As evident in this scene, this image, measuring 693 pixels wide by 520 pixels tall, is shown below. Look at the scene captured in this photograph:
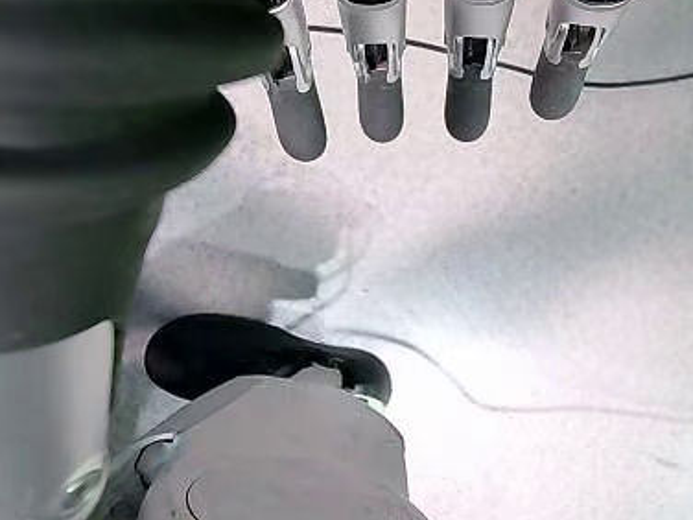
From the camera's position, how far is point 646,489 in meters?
0.542

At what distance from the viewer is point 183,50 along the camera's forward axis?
0.053 m

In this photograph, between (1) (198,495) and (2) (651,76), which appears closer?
(1) (198,495)

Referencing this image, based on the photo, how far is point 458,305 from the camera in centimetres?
55.0

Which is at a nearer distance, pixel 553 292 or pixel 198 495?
pixel 198 495

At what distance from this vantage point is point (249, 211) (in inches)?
21.70

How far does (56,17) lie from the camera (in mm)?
45

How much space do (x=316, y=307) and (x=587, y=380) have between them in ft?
0.898

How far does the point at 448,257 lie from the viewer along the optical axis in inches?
21.70

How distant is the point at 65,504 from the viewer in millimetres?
100

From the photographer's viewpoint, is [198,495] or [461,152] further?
[461,152]

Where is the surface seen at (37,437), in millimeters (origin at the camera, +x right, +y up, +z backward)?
(-41, -24, -84)

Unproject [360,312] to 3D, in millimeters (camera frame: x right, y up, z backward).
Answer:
(14, -50, -551)

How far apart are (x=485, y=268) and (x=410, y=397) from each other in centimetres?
14.4

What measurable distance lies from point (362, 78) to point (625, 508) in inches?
21.53

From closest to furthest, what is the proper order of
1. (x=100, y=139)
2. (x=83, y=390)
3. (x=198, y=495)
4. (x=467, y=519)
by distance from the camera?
(x=100, y=139) → (x=83, y=390) → (x=198, y=495) → (x=467, y=519)

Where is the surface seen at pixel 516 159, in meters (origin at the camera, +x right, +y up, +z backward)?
(0.167, 0.099, -0.553)

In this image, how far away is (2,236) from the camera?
0.056 meters

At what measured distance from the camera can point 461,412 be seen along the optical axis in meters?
0.547

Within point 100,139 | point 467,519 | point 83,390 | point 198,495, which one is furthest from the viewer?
point 467,519

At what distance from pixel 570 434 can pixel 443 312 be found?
17.3 cm

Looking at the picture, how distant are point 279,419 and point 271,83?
0.127 meters

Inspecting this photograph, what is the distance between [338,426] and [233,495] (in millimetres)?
80
